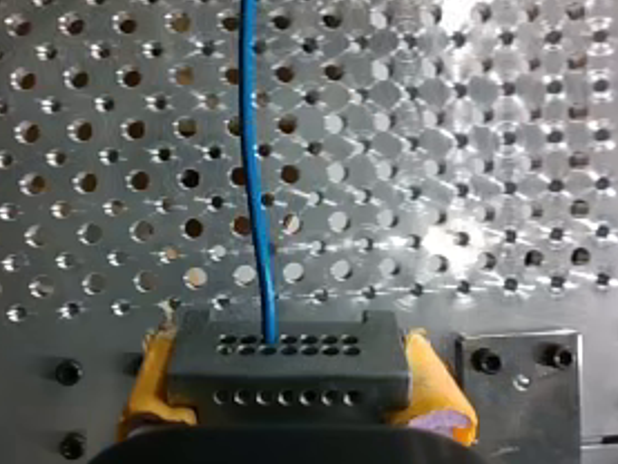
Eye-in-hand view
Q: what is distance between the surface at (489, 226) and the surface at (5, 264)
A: 19.5 cm
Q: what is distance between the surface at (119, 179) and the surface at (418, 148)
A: 12.0 cm
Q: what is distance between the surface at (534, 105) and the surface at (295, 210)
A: 10.7 cm
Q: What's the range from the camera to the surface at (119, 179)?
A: 26.2 cm
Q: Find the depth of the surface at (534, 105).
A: 28.3 cm
